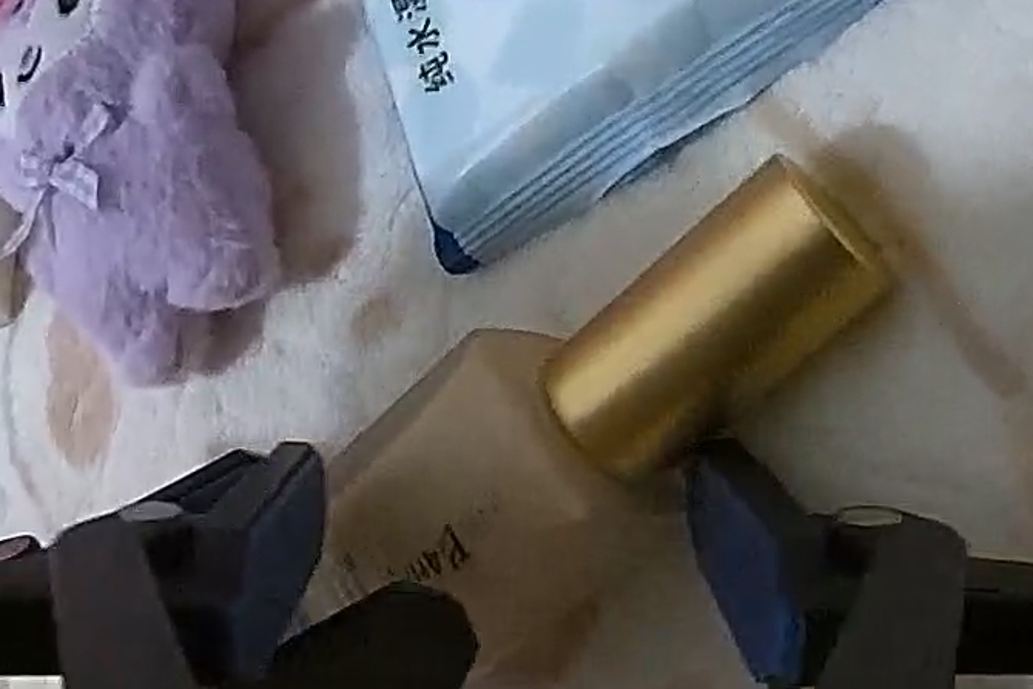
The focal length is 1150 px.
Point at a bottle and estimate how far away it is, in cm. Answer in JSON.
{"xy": [512, 489], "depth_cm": 13.0}
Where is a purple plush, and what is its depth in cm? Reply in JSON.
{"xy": [93, 99], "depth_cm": 20.7}
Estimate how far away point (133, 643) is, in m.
0.07
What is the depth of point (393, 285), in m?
0.20
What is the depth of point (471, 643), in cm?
13.2
